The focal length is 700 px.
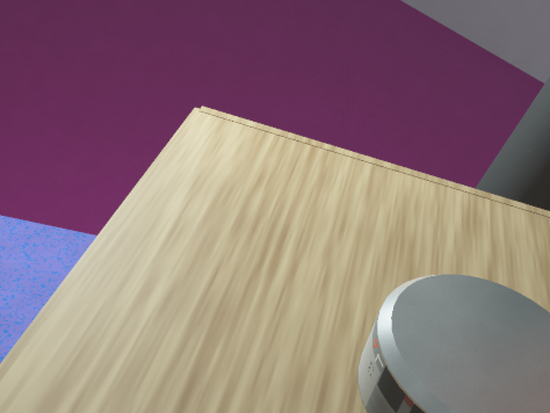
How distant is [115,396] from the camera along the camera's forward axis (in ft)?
0.811

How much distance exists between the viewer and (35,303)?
70.4cm

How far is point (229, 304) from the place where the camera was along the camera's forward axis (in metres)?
0.295

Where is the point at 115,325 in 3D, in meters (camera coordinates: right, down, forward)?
(-0.062, 0.046, 0.273)

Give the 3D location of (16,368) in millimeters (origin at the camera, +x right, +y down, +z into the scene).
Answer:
(-91, 57, 248)

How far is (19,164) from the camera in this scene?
6.559 feet

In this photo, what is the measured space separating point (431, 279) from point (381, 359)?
0.048m

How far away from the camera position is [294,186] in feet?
1.234

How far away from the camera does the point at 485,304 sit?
27.3cm

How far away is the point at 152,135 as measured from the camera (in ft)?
7.426

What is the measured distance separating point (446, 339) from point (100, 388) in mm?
125

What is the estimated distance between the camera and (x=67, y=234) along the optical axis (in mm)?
794

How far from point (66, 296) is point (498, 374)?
16.7cm

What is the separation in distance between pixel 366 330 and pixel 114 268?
0.363 ft
